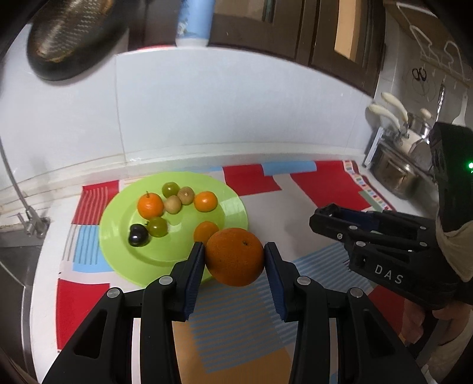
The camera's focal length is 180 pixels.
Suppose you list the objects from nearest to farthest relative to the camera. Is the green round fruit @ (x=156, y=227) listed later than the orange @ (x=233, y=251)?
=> Yes.
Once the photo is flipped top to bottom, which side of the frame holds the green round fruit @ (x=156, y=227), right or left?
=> Left.
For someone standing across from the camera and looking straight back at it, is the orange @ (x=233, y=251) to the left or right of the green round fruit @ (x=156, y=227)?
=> Left.
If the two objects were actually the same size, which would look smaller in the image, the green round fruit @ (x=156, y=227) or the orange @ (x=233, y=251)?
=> The green round fruit.
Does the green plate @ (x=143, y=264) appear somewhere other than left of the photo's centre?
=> No.
